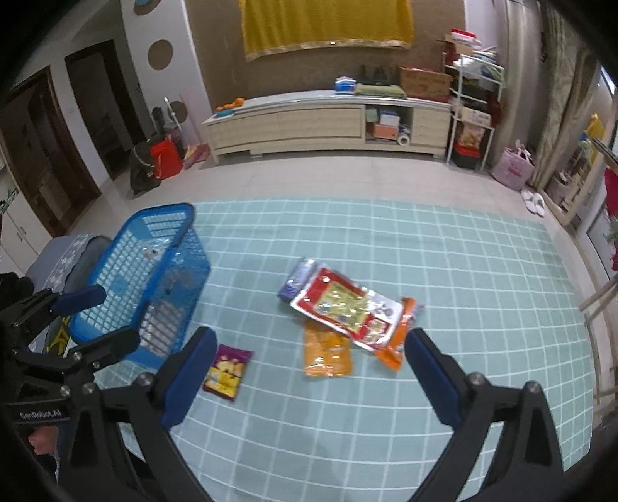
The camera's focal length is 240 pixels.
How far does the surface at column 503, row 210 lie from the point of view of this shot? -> Approximately 102.6 cm.
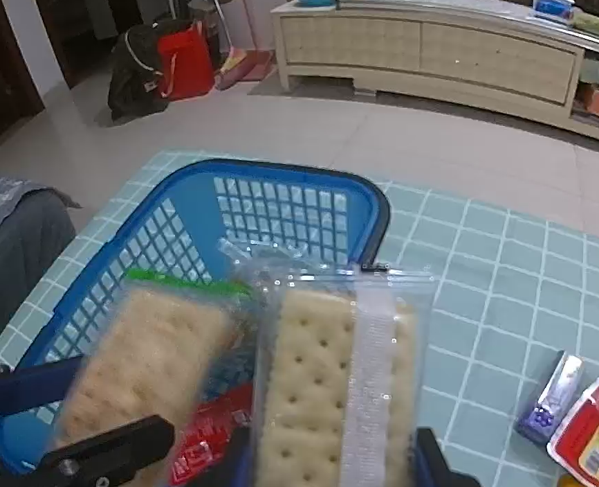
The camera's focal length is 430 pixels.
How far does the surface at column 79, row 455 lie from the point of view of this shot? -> Approximately 10.6 cm.
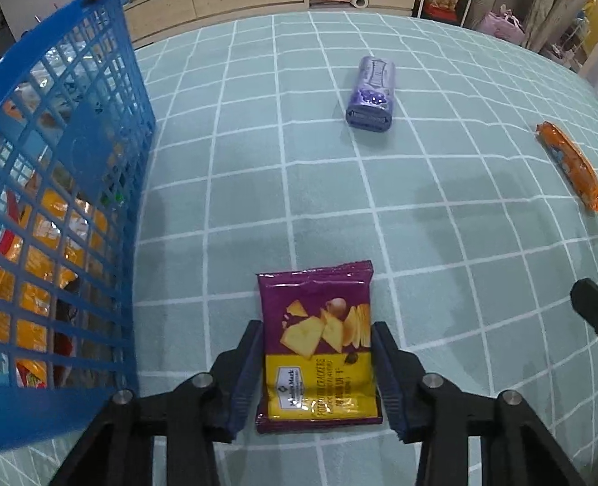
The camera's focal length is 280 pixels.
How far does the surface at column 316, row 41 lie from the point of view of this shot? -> Approximately 22.0 cm.
